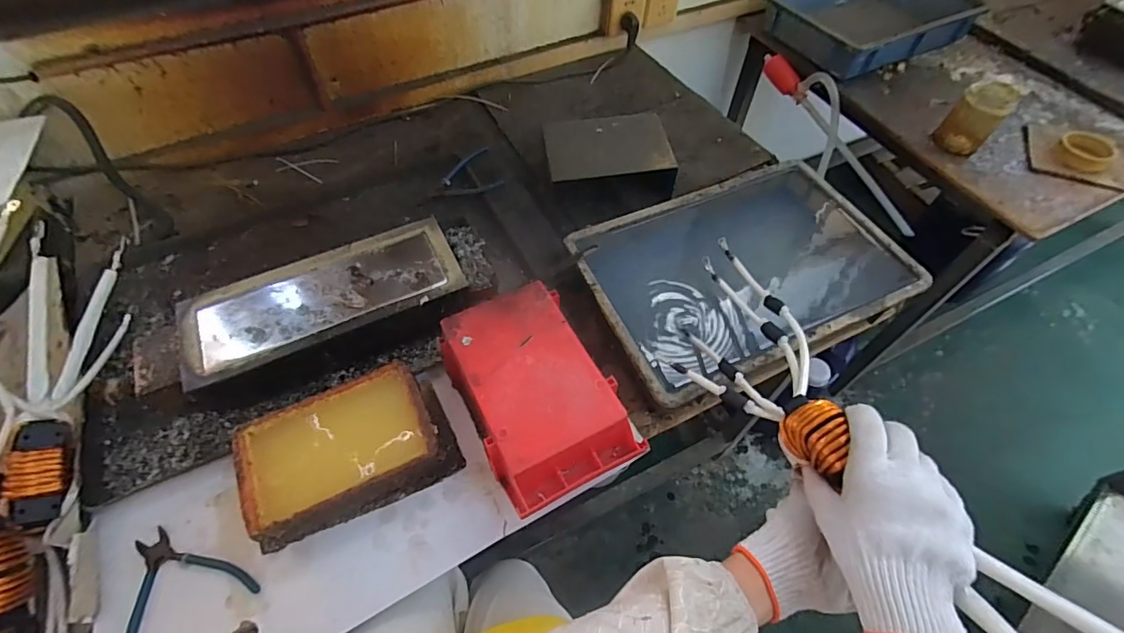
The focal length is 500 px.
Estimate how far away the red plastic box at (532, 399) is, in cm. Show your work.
Opposite edges: (490, 299), (584, 483)
True size ≈ 23.4 cm
Apparent size = √((584 - 490)² + (483 - 299)²) = 207 px
Depth = focal length · true size / apparent size = 500 · 23.4 / 207 = 56.5 cm
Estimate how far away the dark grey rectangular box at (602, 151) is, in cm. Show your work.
Opposite edges: (545, 153), (668, 139)
True size ≈ 21.2 cm
Apparent size = √((668 - 545)² + (153 - 139)²) = 124 px
Depth = focal length · true size / apparent size = 500 · 21.2 / 124 = 85.5 cm
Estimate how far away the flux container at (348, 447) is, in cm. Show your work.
Opposite edges: (239, 501), (445, 415)
True size ≈ 25.7 cm
Apparent size = √((445 - 239)² + (501 - 415)²) = 223 px
Depth = focal length · true size / apparent size = 500 · 25.7 / 223 = 57.6 cm
